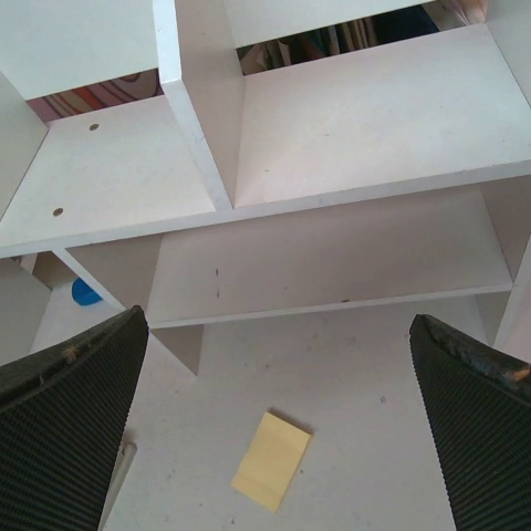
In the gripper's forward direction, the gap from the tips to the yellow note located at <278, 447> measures 55 millimetres.
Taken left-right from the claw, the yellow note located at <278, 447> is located 4 millimetres to the left.
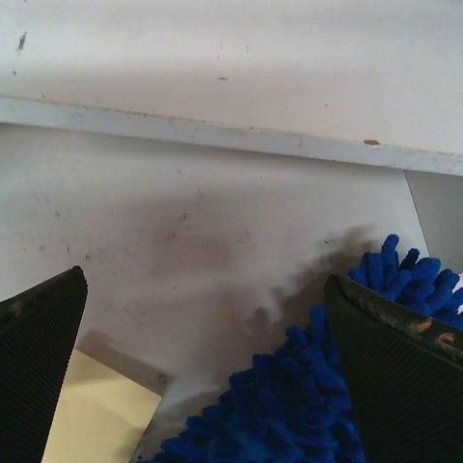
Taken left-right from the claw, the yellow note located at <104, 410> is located 47 millimetres to the left.
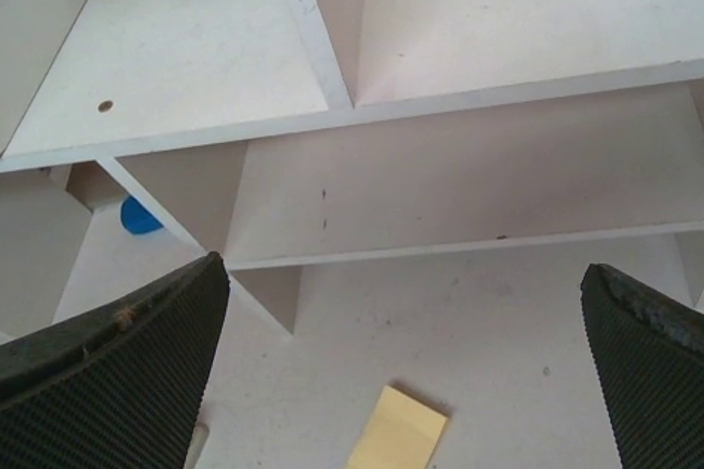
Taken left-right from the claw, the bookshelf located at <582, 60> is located 72 millimetres to the right.
